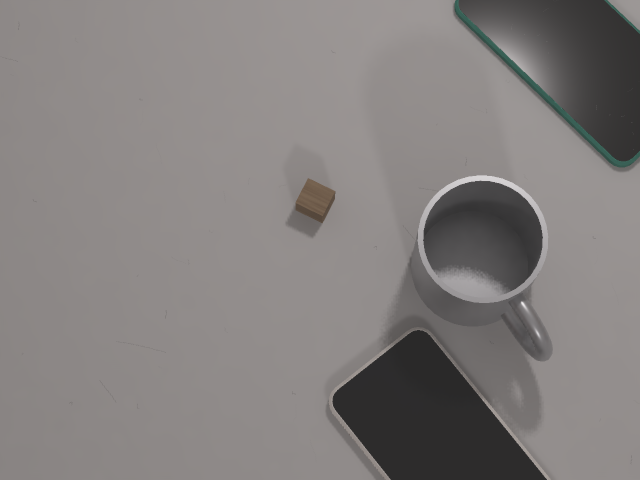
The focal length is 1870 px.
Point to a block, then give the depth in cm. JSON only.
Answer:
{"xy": [315, 200], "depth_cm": 108.5}

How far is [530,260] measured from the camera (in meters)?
1.081

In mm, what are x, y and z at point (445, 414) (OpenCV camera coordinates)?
(72, 100, 1071)

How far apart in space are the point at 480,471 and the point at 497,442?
0.063ft

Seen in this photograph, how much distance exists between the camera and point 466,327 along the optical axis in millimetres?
1090

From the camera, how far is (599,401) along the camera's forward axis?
3.546 feet

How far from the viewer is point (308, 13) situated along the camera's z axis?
1.130m

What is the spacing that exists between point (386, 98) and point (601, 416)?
8.93 inches

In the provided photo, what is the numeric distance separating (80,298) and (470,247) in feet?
0.756

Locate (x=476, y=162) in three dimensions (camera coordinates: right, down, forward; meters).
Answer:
(0.093, -0.046, 1.111)

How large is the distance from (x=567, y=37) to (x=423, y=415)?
9.58 inches

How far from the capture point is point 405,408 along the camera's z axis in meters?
1.072

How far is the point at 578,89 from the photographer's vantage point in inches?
43.75

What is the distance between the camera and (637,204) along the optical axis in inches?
43.51

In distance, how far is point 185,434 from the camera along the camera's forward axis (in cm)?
107.7
